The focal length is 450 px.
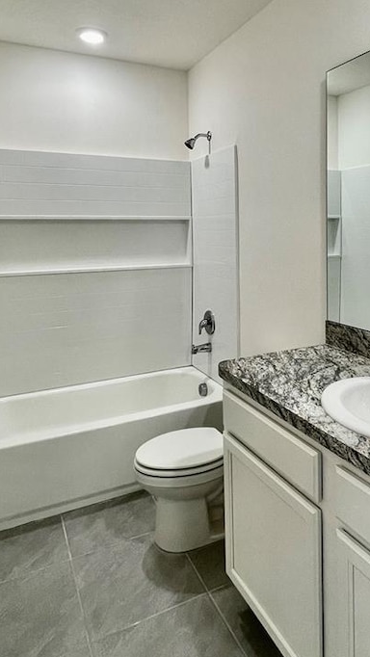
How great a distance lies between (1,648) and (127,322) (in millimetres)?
1728

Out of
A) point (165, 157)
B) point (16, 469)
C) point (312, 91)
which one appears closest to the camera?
point (312, 91)

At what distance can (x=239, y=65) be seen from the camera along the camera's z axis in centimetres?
228

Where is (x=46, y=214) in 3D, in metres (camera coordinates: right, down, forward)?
(-0.84, -0.72, 2.78)

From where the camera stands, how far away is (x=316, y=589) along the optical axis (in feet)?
4.13

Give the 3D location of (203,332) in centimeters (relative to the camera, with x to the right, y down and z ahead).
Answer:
(13, 1, 308)

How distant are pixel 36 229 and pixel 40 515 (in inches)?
62.2

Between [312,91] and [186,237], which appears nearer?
[312,91]

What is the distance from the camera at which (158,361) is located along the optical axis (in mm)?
3247

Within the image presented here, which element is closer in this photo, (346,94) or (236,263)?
(346,94)

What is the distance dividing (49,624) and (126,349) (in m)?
1.56

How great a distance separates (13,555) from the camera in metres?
2.31

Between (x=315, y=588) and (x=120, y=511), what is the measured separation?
150 cm

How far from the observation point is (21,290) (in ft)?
9.23

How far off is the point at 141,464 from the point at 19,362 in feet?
3.80

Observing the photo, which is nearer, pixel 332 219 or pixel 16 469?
pixel 332 219

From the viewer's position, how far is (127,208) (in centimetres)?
298

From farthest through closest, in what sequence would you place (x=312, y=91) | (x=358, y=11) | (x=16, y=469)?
(x=16, y=469) > (x=312, y=91) > (x=358, y=11)

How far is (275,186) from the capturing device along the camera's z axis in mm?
2085

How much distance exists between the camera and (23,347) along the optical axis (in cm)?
287

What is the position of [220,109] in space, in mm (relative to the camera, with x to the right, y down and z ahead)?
(210, -1333, 2551)

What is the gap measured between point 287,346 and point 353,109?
1108mm

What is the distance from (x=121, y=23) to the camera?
2246 mm
